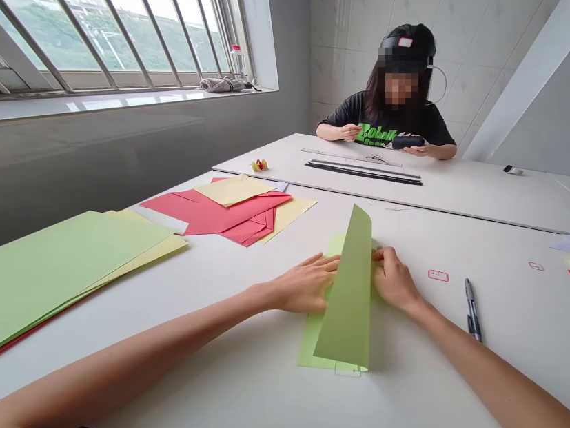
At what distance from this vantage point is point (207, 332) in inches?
11.09

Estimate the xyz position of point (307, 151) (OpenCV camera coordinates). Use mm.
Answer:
(98, -323, 892)

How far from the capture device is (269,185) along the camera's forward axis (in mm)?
655

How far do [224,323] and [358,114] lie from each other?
1096 millimetres

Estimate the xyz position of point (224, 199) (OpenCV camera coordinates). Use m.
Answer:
(-0.132, -0.042, 0.601)

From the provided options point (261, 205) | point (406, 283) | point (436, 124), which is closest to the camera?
point (406, 283)

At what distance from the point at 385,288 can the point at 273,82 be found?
152.9 centimetres

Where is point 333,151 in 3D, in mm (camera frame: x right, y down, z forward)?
(204, -342, 900)

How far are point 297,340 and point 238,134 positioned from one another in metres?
1.256

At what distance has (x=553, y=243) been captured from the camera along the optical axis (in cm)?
35.5

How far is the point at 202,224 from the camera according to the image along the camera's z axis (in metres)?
0.533

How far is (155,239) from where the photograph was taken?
492mm

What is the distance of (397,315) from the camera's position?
0.899ft

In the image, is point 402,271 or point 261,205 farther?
point 261,205

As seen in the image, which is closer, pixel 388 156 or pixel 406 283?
pixel 406 283

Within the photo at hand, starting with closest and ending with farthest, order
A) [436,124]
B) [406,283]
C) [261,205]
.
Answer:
[406,283] → [261,205] → [436,124]

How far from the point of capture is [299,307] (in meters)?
0.289

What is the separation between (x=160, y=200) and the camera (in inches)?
25.28

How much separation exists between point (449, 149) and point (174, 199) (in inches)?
40.19

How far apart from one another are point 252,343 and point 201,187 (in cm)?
51.7

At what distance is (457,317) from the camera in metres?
0.261

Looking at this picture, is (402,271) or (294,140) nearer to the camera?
(402,271)

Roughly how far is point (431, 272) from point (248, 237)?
37.2 centimetres
